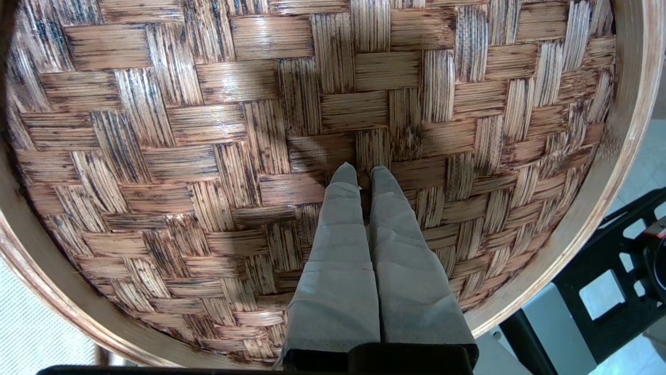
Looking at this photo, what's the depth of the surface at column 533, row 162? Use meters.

0.169m.

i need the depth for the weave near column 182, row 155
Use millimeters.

146mm.

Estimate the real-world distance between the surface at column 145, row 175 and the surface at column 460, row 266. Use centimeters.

16.2cm.

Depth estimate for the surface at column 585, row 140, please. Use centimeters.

16.7cm.

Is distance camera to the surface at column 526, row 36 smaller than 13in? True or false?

True.

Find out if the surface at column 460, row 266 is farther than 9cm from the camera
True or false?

True.

